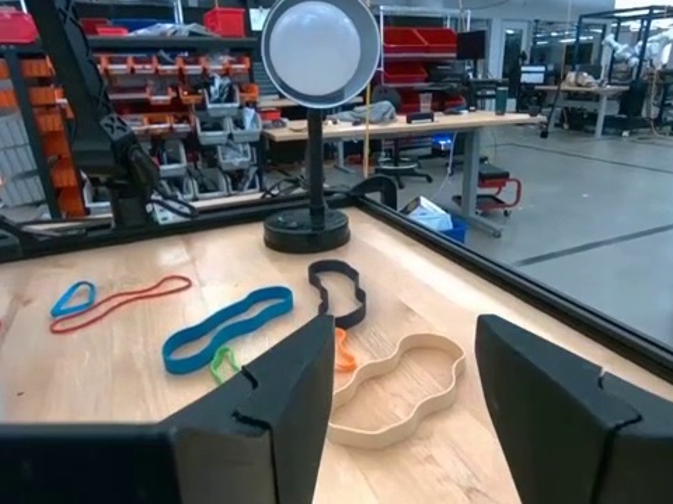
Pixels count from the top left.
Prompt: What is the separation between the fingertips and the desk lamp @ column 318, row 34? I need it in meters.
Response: 0.431 meters.

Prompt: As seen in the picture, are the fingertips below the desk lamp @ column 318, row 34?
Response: Yes.

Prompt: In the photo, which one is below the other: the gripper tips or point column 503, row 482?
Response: Point column 503, row 482.

